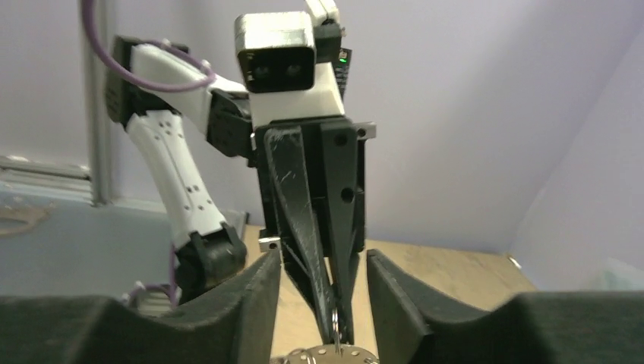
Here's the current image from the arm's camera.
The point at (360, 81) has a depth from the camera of 68.2 centimetres.
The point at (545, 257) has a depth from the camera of 82.3 centimetres.
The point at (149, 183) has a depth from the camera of 71.5 centimetres.
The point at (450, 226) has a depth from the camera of 88.3 centimetres.
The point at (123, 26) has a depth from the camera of 58.7 centimetres.
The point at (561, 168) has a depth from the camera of 82.1 centimetres.
